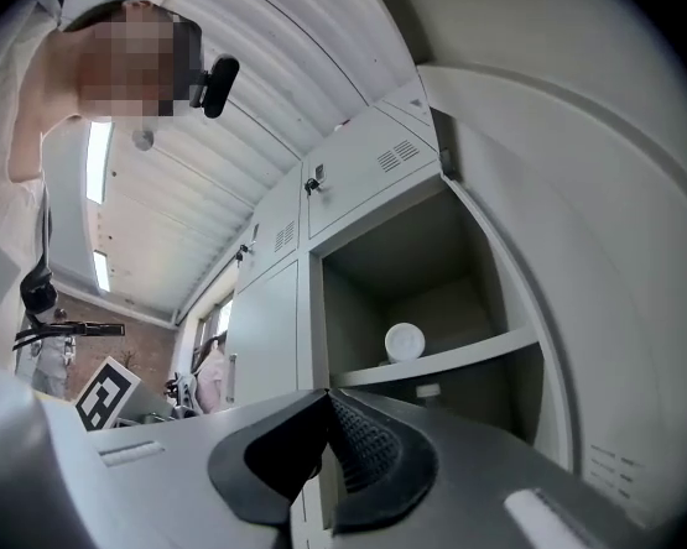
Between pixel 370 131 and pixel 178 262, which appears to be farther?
pixel 178 262

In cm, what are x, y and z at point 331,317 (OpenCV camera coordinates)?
(-2.3, 8.2, 35.0)

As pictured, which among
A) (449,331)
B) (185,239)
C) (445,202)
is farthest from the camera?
(185,239)

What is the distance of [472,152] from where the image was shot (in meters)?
0.153

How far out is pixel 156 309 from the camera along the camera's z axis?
9.520 ft

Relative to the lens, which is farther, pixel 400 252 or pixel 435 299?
pixel 435 299

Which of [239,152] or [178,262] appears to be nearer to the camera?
[239,152]

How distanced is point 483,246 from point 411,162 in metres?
0.174

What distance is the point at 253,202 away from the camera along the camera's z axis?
5.701 ft

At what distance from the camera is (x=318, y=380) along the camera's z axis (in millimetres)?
217

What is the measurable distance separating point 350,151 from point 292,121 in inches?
50.46

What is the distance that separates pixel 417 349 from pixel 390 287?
0.314 meters

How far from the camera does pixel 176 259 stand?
2.064m

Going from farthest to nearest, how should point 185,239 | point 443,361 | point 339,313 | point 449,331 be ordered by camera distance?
point 185,239 → point 449,331 → point 339,313 → point 443,361

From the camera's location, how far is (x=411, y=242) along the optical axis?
0.381m

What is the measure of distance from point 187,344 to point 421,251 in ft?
12.976

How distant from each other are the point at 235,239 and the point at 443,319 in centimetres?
213.9

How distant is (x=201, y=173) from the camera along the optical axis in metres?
1.353

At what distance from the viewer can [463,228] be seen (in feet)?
1.150

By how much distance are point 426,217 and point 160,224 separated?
2.640 meters

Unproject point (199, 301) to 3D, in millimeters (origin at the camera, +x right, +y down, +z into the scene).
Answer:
(-2350, 393, 2548)

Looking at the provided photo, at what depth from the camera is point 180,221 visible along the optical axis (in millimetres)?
1660

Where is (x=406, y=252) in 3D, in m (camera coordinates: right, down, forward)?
(0.139, -0.049, 0.407)
